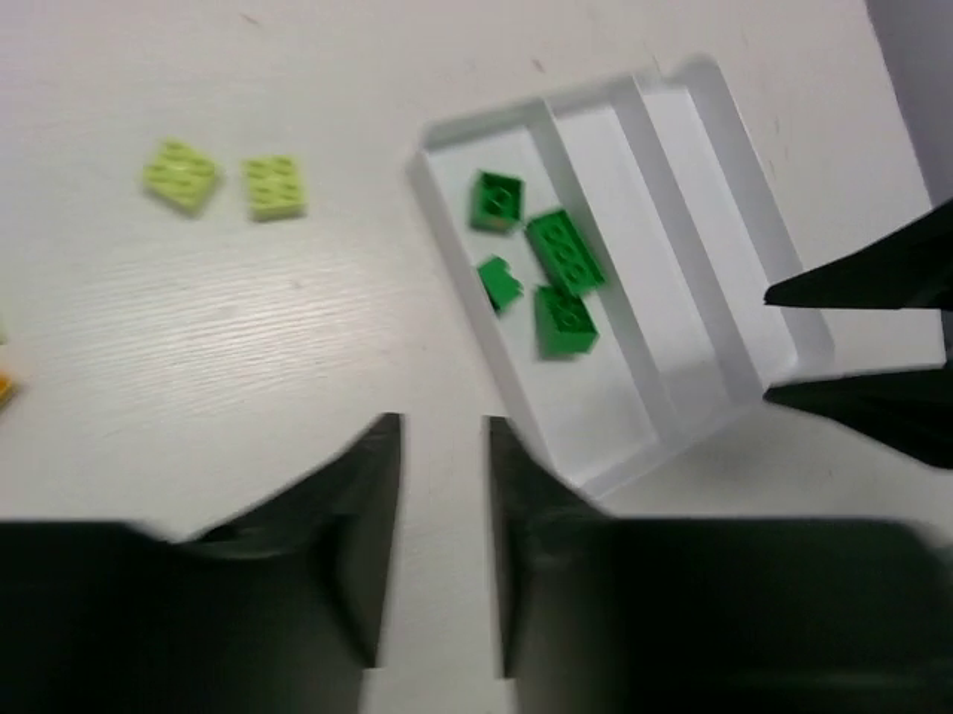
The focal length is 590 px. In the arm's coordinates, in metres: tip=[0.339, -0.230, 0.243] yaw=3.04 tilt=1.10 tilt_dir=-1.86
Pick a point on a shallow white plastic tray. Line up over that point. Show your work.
Shallow white plastic tray: pixel (646, 156)
Going straight down, the gripper lands at: (330, 450)
Offset right in the image ≈ 0.227 m
Offset up in the image ≈ 0.229 m
Image right, in the arm's axes = (cos(yaw), sin(yaw)) = (cos(3.04), sin(3.04)) = (-0.995, 0.101)
Image up, in the arm's axes = (-sin(yaw), cos(yaw)) = (-0.101, -0.995)
Move = offset right × image right + offset up × image up = 0.227 × (-0.995, 0.101) + 0.229 × (-0.101, -0.995) = (-0.249, -0.205) m
New position = tip + move = (0.339, -0.230) + (-0.249, -0.205) = (0.090, -0.435) m
Distance to move = √((-0.249)² + (-0.205)²) = 0.323 m
Lined up before the move (within 0.02 m)? 0.323 ≥ 0.02, so no
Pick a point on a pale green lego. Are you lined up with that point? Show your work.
Pale green lego: pixel (276, 192)
Going straight down, the gripper lands at: (330, 450)
Offset right in the image ≈ -0.043 m
Offset up in the image ≈ 0.153 m
Image right, in the arm's axes = (cos(yaw), sin(yaw)) = (cos(3.04), sin(3.04)) = (-0.995, 0.101)
Image up, in the arm's axes = (-sin(yaw), cos(yaw)) = (-0.101, -0.995)
Move = offset right × image right + offset up × image up = -0.043 × (-0.995, 0.101) + 0.153 × (-0.101, -0.995) = (0.027, -0.157) m
New position = tip + move = (0.339, -0.230) + (0.027, -0.157) = (0.366, -0.387) m
Distance to move = √(0.027² + (-0.157)²) = 0.159 m
Lined up (within 0.02 m)? 0.159 ≥ 0.02, so no
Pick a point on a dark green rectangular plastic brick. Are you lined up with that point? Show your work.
Dark green rectangular plastic brick: pixel (560, 249)
Going straight down, the gripper lands at: (330, 450)
Offset right in the image ≈ 0.151 m
Offset up in the image ≈ 0.144 m
Image right, in the arm's axes = (cos(yaw), sin(yaw)) = (cos(3.04), sin(3.04)) = (-0.995, 0.101)
Image up, in the arm's axes = (-sin(yaw), cos(yaw)) = (-0.101, -0.995)
Move = offset right × image right + offset up × image up = 0.151 × (-0.995, 0.101) + 0.144 × (-0.101, -0.995) = (-0.165, -0.128) m
New position = tip + move = (0.339, -0.230) + (-0.165, -0.128) = (0.174, -0.358) m
Distance to move = √((-0.165)² + (-0.128)²) = 0.209 m
Lined up (within 0.02 m)? 0.209 ≥ 0.02, so no
